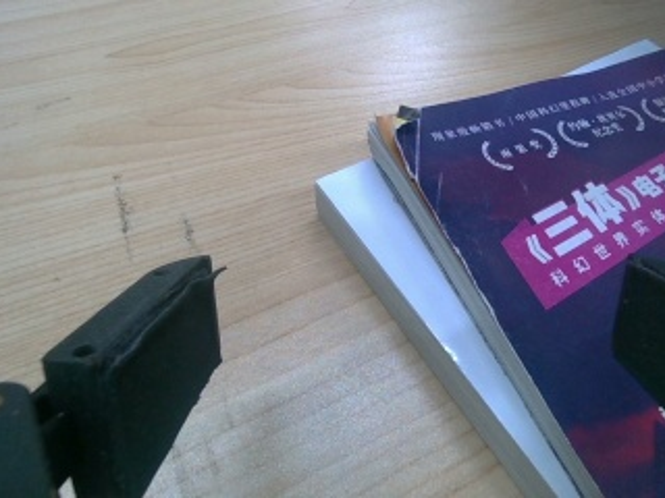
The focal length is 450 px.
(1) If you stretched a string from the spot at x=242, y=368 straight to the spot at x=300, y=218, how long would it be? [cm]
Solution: about 5.9 cm
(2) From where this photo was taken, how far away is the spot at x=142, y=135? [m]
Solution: about 0.195 m
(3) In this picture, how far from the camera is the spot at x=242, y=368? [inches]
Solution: about 5.5 in
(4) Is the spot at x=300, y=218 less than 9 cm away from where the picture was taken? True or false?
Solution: false
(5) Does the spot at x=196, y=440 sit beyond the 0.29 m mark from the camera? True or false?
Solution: false
